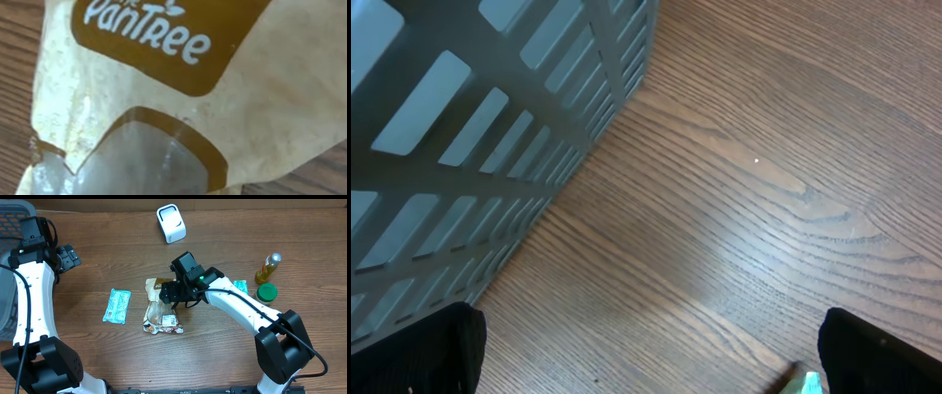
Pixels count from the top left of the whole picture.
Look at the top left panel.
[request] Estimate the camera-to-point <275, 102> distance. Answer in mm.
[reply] 114 mm
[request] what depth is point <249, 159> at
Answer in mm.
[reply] 121 mm
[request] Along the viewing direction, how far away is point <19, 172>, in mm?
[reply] 212 mm
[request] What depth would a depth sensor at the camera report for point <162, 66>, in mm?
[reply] 118 mm
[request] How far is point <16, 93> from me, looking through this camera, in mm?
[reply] 208 mm
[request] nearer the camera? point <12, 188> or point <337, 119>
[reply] point <337, 119>
